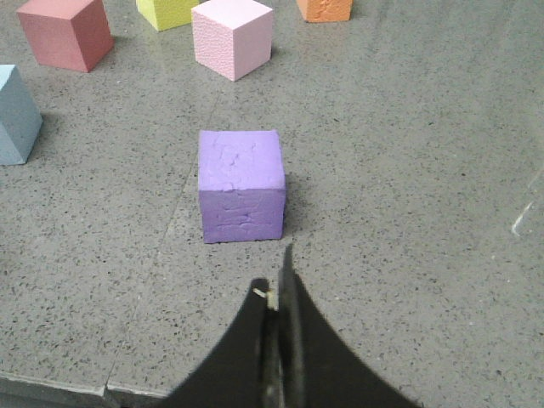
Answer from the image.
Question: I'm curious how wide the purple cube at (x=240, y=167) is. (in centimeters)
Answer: approximately 5.6 cm

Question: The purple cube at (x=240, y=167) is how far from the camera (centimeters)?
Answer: approximately 28.6 cm

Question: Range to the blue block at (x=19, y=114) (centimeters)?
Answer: approximately 35.8 cm

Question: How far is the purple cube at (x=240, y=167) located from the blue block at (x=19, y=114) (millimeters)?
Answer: approximately 211 mm

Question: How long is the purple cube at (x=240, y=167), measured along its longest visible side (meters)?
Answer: approximately 0.080 m

